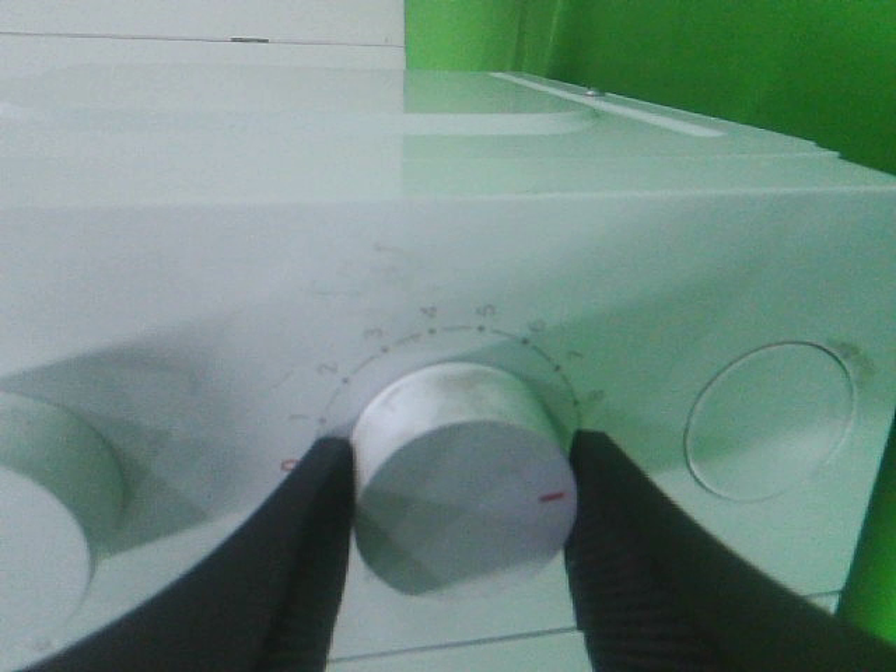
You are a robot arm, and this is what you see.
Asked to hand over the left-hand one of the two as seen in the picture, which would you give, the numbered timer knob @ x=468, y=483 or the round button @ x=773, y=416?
The numbered timer knob.
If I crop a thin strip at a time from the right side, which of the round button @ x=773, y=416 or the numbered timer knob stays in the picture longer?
The numbered timer knob.
